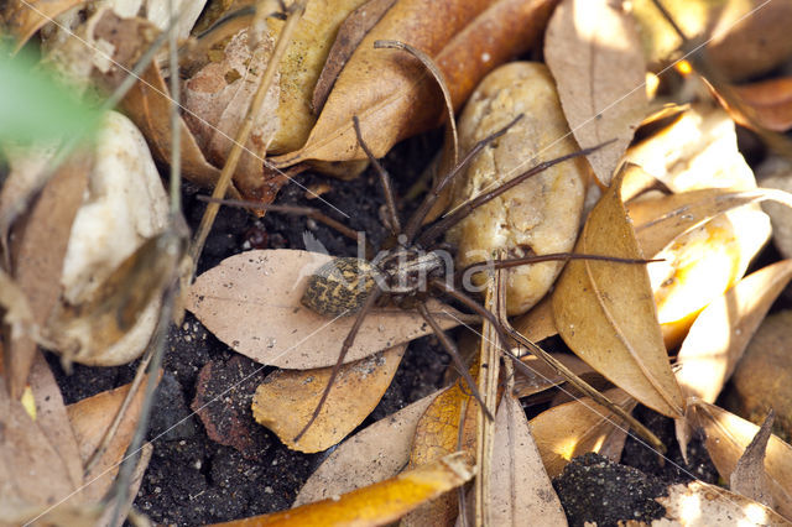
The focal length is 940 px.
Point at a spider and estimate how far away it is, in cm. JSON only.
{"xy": [427, 275], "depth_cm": 14.1}
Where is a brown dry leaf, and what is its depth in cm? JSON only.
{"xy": [281, 316], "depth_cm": 13.1}
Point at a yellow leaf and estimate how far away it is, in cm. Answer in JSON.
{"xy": [615, 309], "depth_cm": 13.1}
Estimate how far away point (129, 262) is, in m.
0.112
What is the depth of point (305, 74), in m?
0.136
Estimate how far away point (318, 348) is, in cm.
13.2
